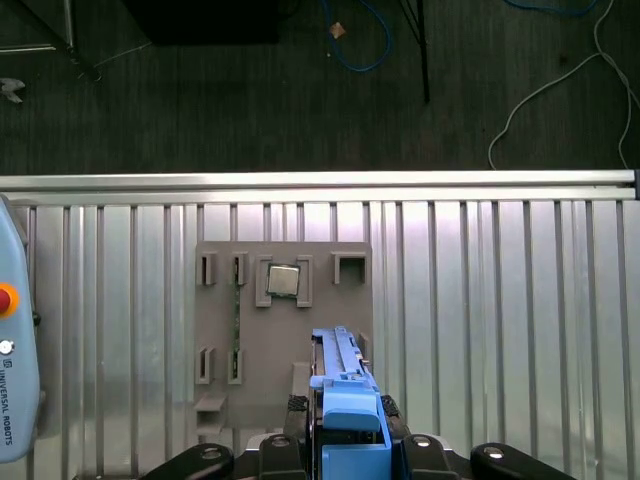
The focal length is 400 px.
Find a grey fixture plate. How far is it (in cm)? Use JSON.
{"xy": [282, 330], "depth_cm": 45.8}
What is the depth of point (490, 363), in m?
0.475
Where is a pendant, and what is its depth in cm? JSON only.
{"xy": [15, 340], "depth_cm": 41.6}
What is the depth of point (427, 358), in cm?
47.3
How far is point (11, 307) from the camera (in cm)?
41.6
